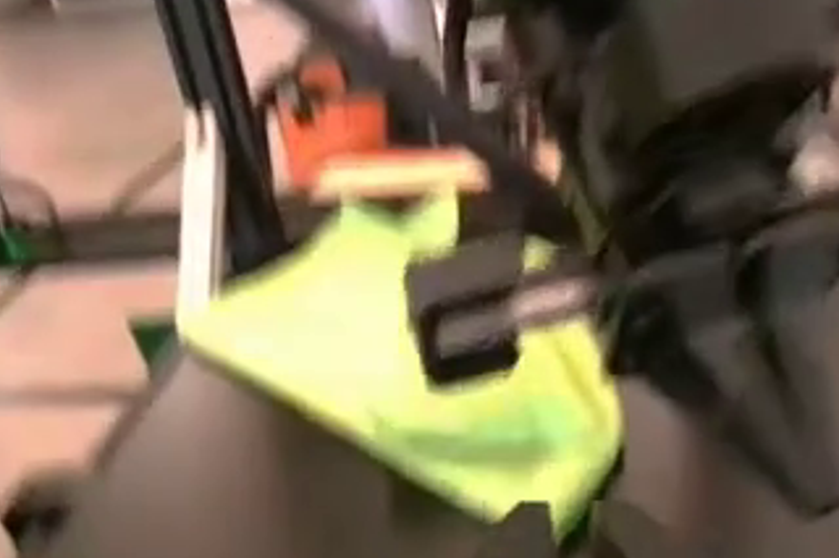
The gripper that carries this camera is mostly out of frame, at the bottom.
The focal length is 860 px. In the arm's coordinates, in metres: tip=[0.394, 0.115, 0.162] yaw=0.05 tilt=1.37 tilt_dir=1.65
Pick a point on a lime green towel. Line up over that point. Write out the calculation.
Lime green towel: at (502, 441)
Going straight down, the gripper lands: below the image
Error right in the image ≈ -0.024 m
Error up in the image ≈ 0.220 m
Image right, in the arm's axes = (cos(yaw), sin(yaw)) = (cos(0.05), sin(0.05)) = (0.999, 0.050)
Image up, in the arm's axes = (-sin(yaw), cos(yaw)) = (-0.050, 0.999)
Move = error right × image right + error up × image up = -0.024 × (0.999, 0.050) + 0.220 × (-0.050, 0.999) = (-0.035, 0.219) m
Goal = tip + move = (0.394, 0.115) + (-0.035, 0.219) = (0.359, 0.334) m
Length of the move = √((-0.035)² + 0.219²) = 0.222 m
Lined up before the move (within 0.02 m)? 0.222 ≥ 0.02, so no
